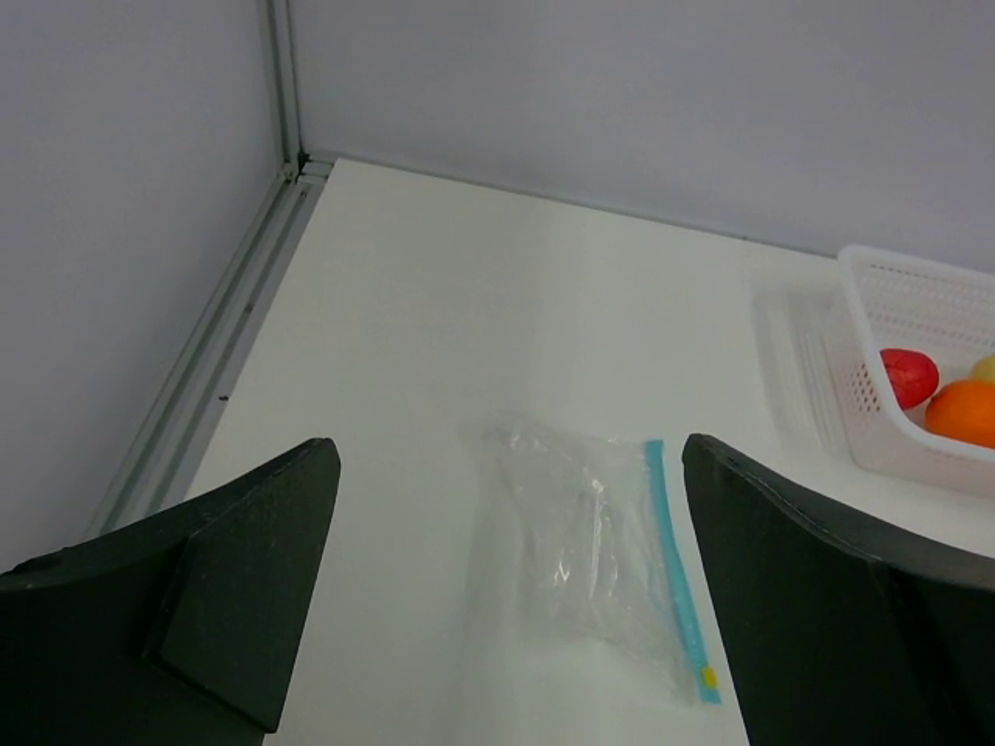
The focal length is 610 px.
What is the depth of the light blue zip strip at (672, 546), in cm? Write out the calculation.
Physical size ≈ 22.2 cm
Endpoints: (649, 441), (708, 702)
Apparent size = √((708 - 649)² + (702 - 441)²) = 268 px
Depth = focal length × physical size / apparent size = 610 × 22.2 / 268 = 50.5 cm
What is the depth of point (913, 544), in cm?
8.2
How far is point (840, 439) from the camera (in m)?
0.625
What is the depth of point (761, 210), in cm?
79.7
